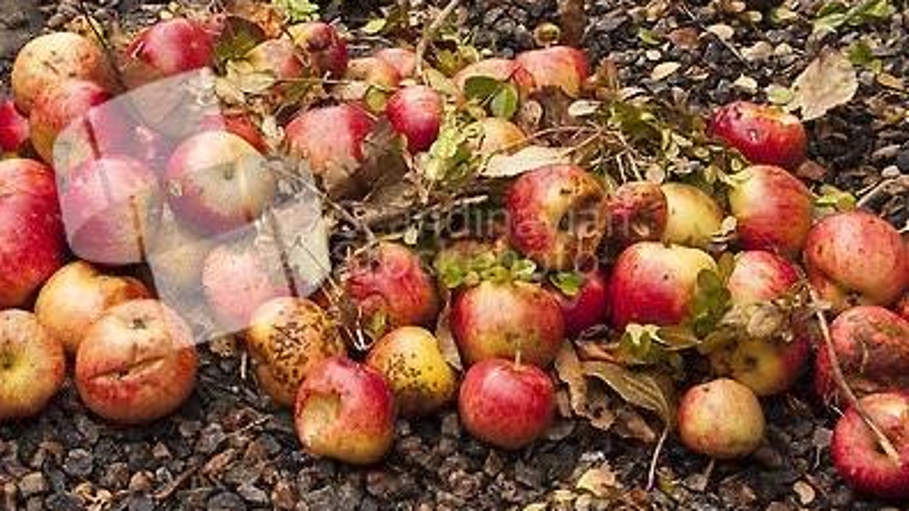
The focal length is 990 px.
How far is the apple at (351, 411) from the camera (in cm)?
246.7
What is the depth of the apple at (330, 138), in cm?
297.2
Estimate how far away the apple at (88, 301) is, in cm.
278.1
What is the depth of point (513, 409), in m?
2.498
